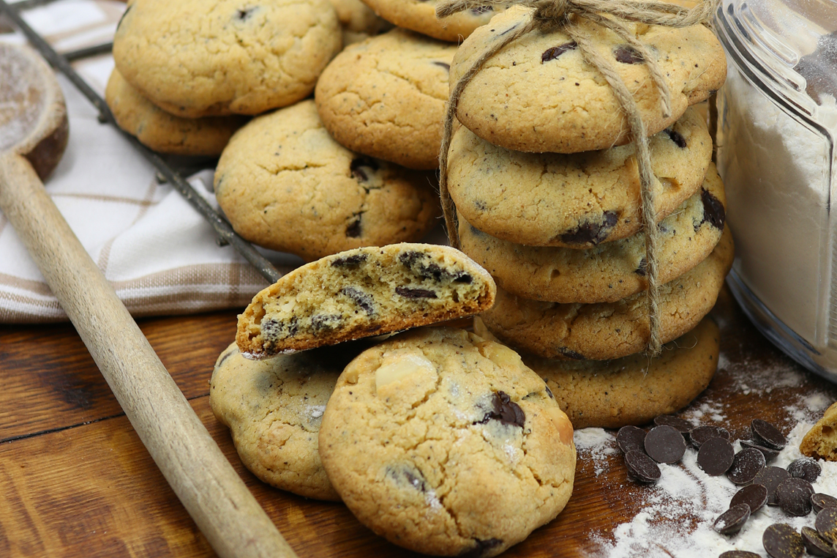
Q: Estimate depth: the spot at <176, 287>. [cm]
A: Roughly 66.0 cm.
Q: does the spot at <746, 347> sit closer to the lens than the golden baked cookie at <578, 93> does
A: no
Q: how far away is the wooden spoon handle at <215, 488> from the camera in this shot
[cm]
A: That's 55.2 cm.
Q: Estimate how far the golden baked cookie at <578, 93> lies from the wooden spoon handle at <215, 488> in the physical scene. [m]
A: Roughly 0.141 m in a straight line.
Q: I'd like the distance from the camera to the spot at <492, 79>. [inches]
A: Around 22.5 in.
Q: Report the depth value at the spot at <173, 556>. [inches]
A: It's about 22.3 in away.
